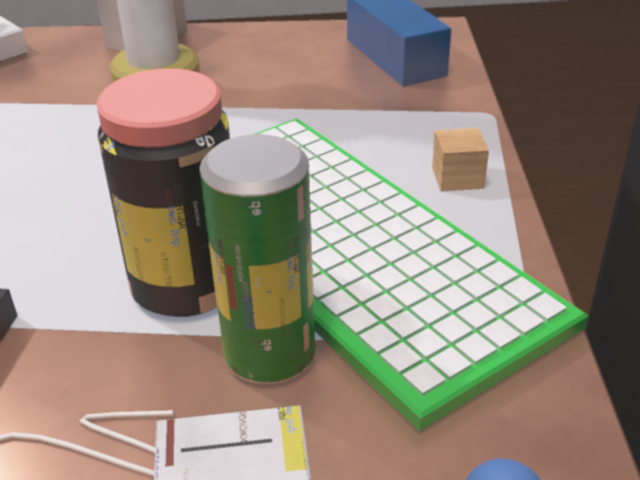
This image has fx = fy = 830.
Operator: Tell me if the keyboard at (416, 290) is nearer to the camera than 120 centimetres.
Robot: Yes
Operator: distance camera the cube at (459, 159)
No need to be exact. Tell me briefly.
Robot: That's 60 centimetres.
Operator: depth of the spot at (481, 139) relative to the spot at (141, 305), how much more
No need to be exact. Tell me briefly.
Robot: 10 centimetres farther.
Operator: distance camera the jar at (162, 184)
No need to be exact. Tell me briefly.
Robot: About 44 centimetres.
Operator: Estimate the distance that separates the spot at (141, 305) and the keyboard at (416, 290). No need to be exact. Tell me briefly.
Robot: ~17 centimetres
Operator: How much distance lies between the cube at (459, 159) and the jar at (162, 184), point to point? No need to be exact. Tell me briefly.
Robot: Close to 24 centimetres.
